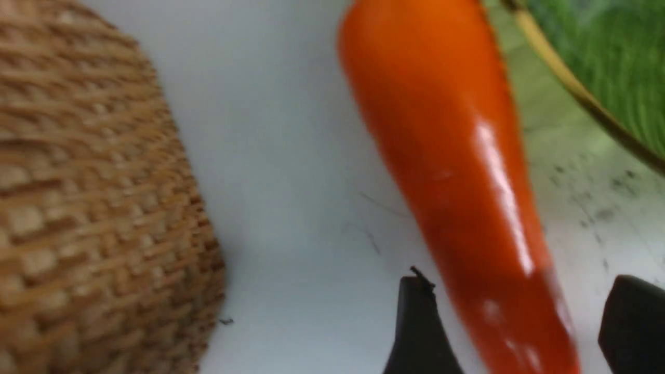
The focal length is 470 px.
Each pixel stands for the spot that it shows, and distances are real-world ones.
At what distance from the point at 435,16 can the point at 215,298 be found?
0.100 metres

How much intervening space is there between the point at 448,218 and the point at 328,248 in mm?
45

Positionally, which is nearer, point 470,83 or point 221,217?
point 470,83

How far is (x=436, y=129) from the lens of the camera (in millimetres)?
116

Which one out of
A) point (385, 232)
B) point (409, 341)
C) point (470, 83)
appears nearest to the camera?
point (409, 341)

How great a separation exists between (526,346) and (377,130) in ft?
0.221

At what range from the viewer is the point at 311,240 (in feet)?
0.500

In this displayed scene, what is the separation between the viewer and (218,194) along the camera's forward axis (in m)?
0.152

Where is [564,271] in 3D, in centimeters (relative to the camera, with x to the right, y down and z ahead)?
(6.3, 2.2, 12.9)

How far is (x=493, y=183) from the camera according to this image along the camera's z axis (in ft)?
0.379

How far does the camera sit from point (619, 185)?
12.7cm

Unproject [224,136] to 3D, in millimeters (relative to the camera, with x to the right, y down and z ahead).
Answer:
(-36, -18, 150)

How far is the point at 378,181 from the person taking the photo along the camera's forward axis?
0.468ft

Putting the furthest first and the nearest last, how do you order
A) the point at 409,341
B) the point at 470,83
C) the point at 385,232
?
the point at 385,232 > the point at 470,83 > the point at 409,341

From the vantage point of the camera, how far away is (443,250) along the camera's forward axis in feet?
0.410

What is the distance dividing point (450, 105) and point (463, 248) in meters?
0.037

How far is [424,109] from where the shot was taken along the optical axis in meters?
0.116

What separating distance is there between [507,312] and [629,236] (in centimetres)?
4.0

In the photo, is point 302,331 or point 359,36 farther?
point 302,331

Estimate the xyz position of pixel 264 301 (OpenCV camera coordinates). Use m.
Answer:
(-0.024, 0.036, 0.154)

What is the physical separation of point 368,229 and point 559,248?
5.4 cm

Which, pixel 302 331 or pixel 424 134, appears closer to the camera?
pixel 424 134

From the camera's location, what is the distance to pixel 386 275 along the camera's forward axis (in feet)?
0.485
